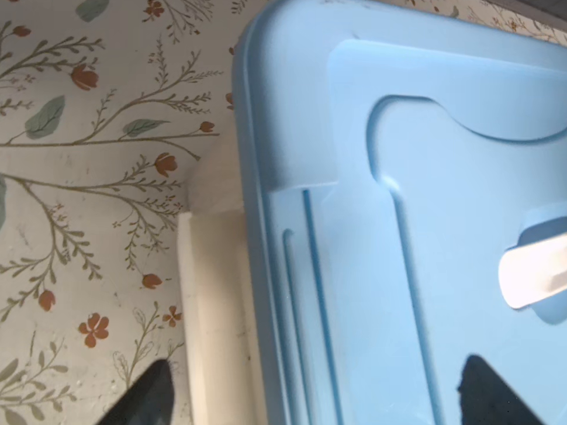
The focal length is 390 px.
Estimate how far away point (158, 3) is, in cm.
30.3
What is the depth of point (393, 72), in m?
0.165
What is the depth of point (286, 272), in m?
0.119
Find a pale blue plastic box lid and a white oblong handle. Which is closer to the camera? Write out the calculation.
Pale blue plastic box lid: pixel (438, 139), depth: about 17.2 cm
White oblong handle: pixel (555, 263), depth: about 20.1 cm
Comparison: 17.2 < 20.1
Answer: pale blue plastic box lid
